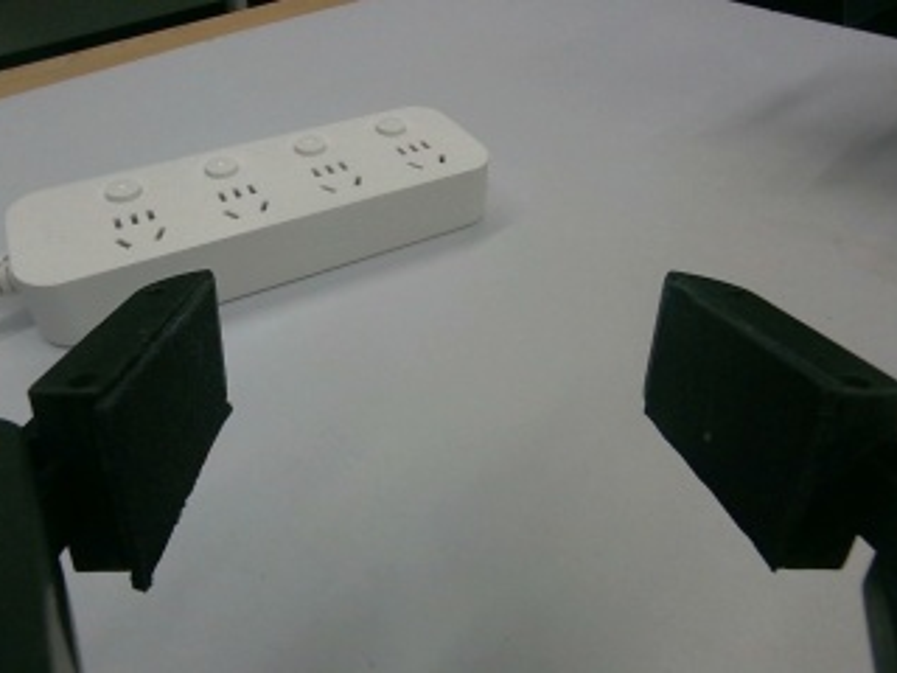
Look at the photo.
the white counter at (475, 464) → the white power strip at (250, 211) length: 13.2 cm
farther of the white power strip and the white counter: The white power strip
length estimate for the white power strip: 20.1 cm
